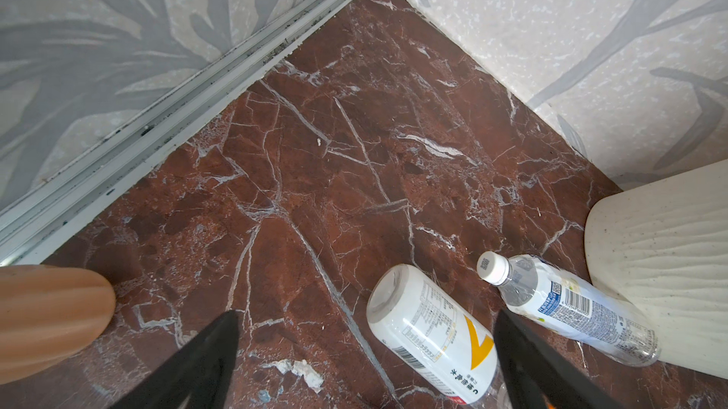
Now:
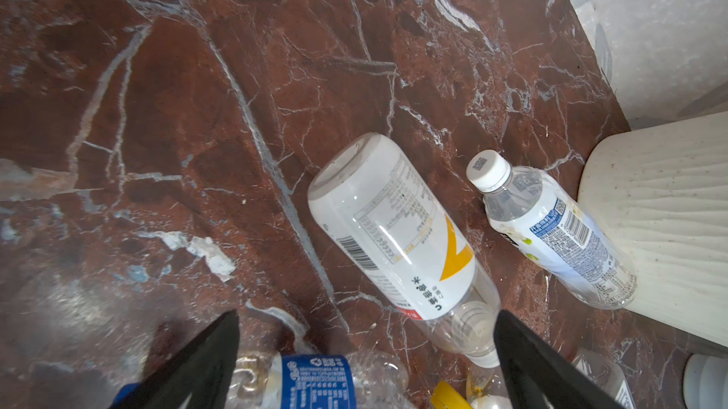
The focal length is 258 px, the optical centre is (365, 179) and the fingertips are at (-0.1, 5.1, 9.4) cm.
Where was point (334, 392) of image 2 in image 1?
out of view
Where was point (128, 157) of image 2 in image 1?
[253, 313]
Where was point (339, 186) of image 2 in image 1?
[389, 313]
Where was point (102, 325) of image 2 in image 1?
out of view
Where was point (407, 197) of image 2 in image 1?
[434, 312]
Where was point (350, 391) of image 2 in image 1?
out of view
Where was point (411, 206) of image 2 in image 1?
[438, 317]
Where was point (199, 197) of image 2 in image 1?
[296, 331]
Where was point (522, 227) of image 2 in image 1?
[531, 310]
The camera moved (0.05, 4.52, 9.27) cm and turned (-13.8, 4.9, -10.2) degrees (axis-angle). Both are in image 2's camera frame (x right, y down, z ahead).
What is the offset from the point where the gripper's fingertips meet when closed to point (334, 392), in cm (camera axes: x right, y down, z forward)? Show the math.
Same point in image 1: out of view, so can't triangulate
Depth by eye ≈ 14.5 cm
Right of the camera ≈ -1.8 cm
Down from the camera ≈ 11.2 cm
Offset = (right, down, depth) - fingertips = (-1.8, 11.2, 14.5) - (-0.1, 5.1, 9.4) = (-1.7, 6.1, 5.1) cm
Between the fingers? no
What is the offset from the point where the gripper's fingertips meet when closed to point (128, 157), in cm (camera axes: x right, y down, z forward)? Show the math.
Same point in image 1: (253, 313)
Lens distortion: small
With the camera's turn undone = (253, 313) rotated by (13.8, -4.9, 10.2) degrees = (220, 224)
Disparity in x = 220 - 128 = 92 px
Pixels from centre = 220 - 365 = -145 px
Depth = (focal length × move right - pixels from centre × move ahead) / disparity = (258 × 0.05 - (-145) × 9.27) / 92 = (12.9 - (-1344.15)) / 92 = 1357.05 / 92 = 14.8 cm
Right of the camera = (x - centre x) × depth / focal length = (128 - 365) × 14.8 / 258 = -13.6 cm
Down from the camera = (y - centre y) × depth / focal length = (157 - 179) × 14.8 / 258 = -1.3 cm
Offset = (right, down, depth) - fingertips = (-13.6, -1.3, 14.8) - (-0.1, 5.1, 9.4) = (-13.5, -6.4, 5.4) cm
Between the fingers? no
